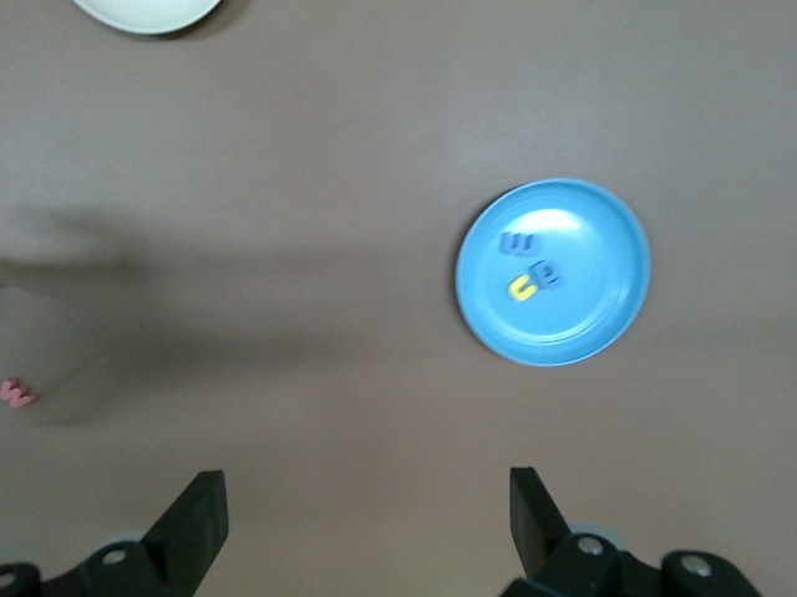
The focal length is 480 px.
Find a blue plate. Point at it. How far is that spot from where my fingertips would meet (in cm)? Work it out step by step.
Where the fingertips would meet: pixel (369, 475), depth ≈ 16.4 cm
Blue plate: pixel (554, 261), depth ≈ 51.3 cm
Ahead = object depth - fingertip depth = 51.3 - 16.4 = 34.9 cm
Right of the fingertips ≈ 17.4 cm
Down from the fingertips ≈ -10.1 cm
Distance = sqrt(ahead^2 + right^2 + down^2) = sqrt(34.9^2 + 17.4^2 + (-10.1)^2) = 40.3 cm
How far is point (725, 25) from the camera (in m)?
0.468
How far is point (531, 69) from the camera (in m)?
0.480
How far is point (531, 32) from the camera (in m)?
0.473
